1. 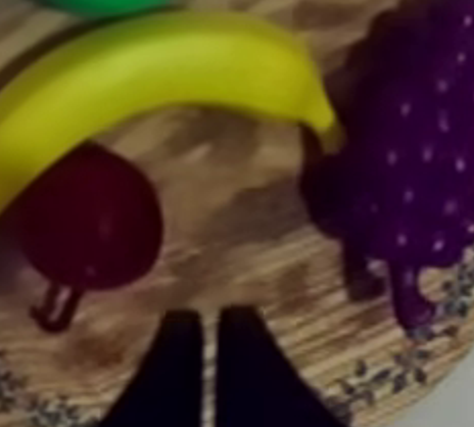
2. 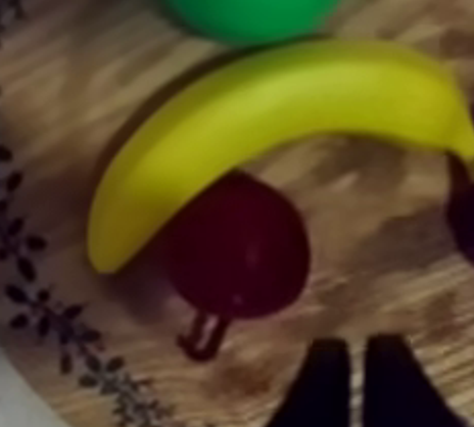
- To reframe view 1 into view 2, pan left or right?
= left
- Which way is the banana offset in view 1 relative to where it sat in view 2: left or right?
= left
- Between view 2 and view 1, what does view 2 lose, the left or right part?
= right
